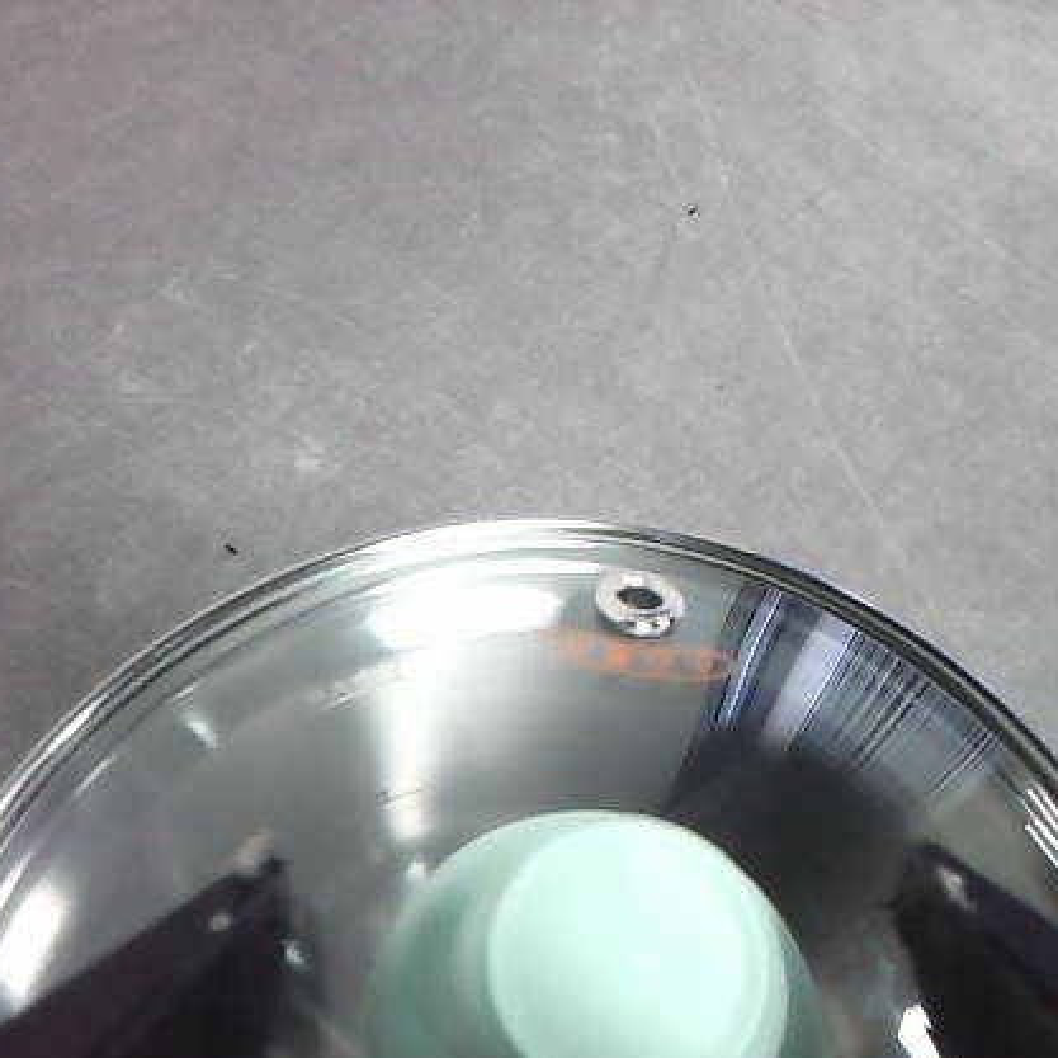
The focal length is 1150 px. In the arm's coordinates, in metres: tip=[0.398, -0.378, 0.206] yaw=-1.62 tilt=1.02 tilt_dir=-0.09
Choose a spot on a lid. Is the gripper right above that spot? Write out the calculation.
Lid: pixel (529, 686)
Going straight down, the gripper lands at: (606, 886)
Error right in the image ~ -0.009 m
Error up in the image ~ 0.040 m
Image right, in the arm's axes = (cos(yaw), sin(yaw)) = (cos(-1.62), sin(-1.62)) = (-0.049, -0.999)
Image up, in the arm's axes = (-sin(yaw), cos(yaw)) = (0.999, -0.049)
Move = error right * image right + error up * image up = -0.009 * (-0.049, -0.999) + 0.040 * (0.999, -0.049) = (0.040, 0.007) m
Goal = tip + move = (0.398, -0.378) + (0.040, 0.007) = (0.438, -0.371) m
Length of the move = sqrt(0.040**2 + 0.007**2) = 0.041 m
Lined up (within 0.02 m)? 0.041 >= 0.02, so no
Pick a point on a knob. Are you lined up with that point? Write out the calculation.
Knob: pixel (617, 993)
Going straight down, the gripper lands at: (606, 886)
Error right in the image ~ 0.000 m
Error up in the image ~ -0.016 m
Image right, in the arm's axes = (cos(yaw), sin(yaw)) = (cos(-1.62), sin(-1.62)) = (-0.049, -0.999)
Image up, in the arm's axes = (-sin(yaw), cos(yaw)) = (0.999, -0.049)
Move = error right * image right + error up * image up = 0.000 * (-0.049, -0.999) + (-0.016) * (0.999, -0.049) = (-0.016, 0.001) m
Goal = tip + move = (0.398, -0.378) + (-0.016, 0.001) = (0.382, -0.377) m
Length of the move = sqrt((-0.016)**2 + 0.001**2) = 0.016 m
Lined up (within 0.02 m)? 0.016 < 0.02, so yes
